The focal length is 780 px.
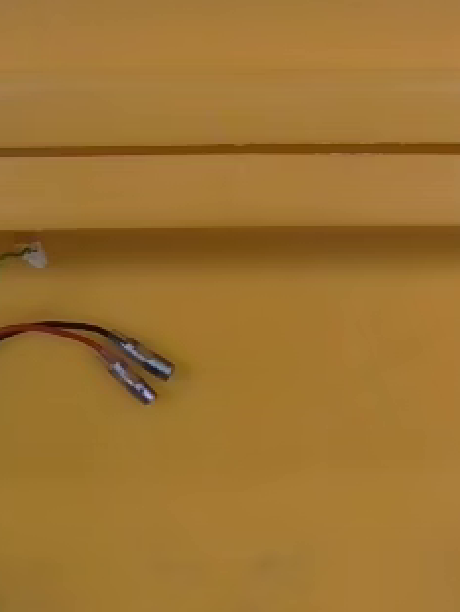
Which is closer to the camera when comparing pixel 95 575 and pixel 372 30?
pixel 372 30

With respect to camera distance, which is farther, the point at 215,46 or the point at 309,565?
the point at 309,565

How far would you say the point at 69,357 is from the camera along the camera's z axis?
24.4 cm

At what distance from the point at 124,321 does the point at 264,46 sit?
89 mm

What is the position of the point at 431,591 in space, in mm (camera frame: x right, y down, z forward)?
(70, 99, 256)

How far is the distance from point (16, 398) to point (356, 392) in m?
0.107

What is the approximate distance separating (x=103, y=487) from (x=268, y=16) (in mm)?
149

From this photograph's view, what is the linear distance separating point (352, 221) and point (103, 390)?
0.107 m

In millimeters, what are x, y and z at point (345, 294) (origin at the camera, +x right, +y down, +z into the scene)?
(36, -3, 242)

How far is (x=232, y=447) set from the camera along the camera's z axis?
0.248 m

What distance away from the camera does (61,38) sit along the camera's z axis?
0.231 m

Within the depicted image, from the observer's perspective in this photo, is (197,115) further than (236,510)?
No

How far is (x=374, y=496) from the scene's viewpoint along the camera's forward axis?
9.89 inches

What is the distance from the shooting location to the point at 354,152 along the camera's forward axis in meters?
0.173

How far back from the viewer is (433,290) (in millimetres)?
242

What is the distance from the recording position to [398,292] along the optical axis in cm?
24.2

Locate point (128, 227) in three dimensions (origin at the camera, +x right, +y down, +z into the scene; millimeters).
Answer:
(-22, -17, 176)

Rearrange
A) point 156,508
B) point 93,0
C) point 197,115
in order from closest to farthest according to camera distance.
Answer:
point 197,115, point 93,0, point 156,508

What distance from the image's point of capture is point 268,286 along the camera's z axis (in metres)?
0.241

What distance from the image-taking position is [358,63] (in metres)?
0.232

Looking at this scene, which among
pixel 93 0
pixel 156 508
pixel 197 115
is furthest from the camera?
pixel 156 508

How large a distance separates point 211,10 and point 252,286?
0.253 ft

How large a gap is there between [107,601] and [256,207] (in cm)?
15.4
